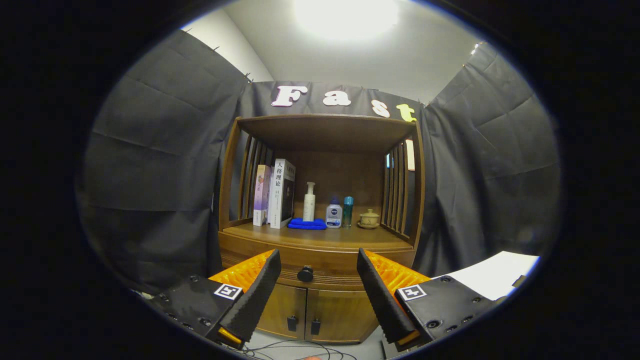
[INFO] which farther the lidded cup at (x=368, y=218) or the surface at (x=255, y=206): The lidded cup at (x=368, y=218)
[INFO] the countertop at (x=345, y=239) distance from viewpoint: 453 mm
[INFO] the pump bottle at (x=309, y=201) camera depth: 627 mm
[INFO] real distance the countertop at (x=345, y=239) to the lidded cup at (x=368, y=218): 194 mm
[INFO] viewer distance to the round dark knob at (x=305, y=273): 311 mm
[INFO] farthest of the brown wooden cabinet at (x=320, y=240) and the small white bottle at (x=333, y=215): The small white bottle
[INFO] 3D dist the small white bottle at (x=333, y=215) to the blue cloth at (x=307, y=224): 111 mm
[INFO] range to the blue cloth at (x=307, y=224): 562 mm
